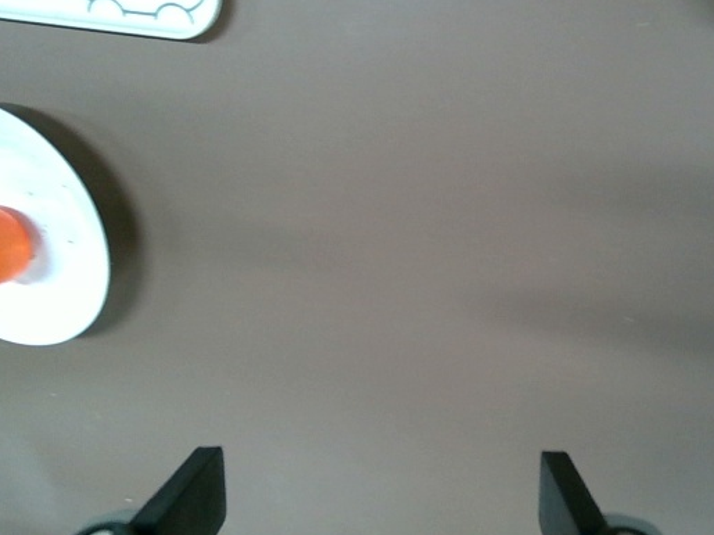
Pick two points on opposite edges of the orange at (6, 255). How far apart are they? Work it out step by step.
Physical size ≈ 6.6 cm
Edges: (6, 208), (6, 282)
Apparent size = 282 − 208 = 74 px
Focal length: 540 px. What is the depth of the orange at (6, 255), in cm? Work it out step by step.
Distance from the camera = focal length × physical size ÷ apparent size = 540 × 6.6 ÷ 74 = 48.2 cm
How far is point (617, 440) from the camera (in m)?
0.460
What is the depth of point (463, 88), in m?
0.378
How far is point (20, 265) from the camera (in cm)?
47.2
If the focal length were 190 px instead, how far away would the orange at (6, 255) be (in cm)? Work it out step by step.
Distance from the camera = focal length × physical size ÷ apparent size = 190 × 6.6 ÷ 74 = 16.9 cm
